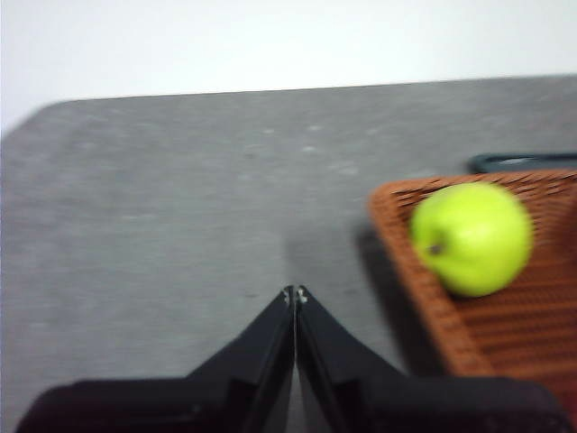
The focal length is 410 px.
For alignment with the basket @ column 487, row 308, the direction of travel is right.
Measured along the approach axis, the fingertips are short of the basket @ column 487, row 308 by 4.8 in.
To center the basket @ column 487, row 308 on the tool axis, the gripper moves 5.1 in to the right and 3.2 in down.
